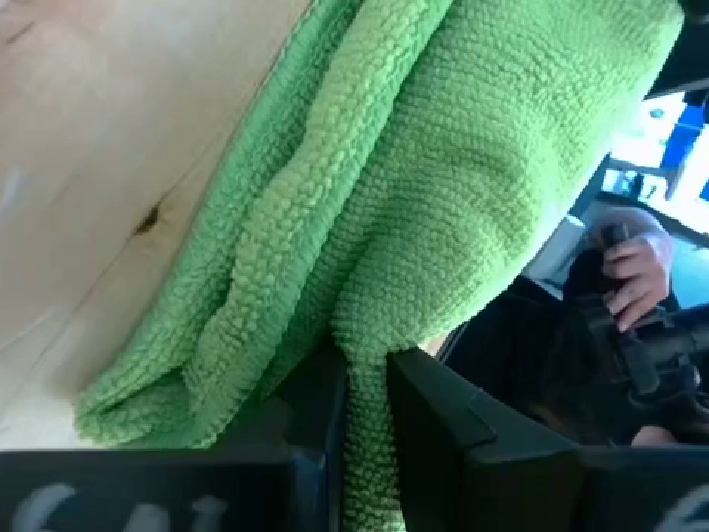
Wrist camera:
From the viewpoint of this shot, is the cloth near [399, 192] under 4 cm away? No.
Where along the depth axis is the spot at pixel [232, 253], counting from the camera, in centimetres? 8.8 cm from the camera.
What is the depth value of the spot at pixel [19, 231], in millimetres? Maybe 61 mm.
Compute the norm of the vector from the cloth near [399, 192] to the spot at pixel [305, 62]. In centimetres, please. Close to 3.1 cm.
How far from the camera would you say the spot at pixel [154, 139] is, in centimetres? 7.0 cm from the camera.
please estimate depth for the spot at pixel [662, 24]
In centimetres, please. The depth is 10.5 cm.
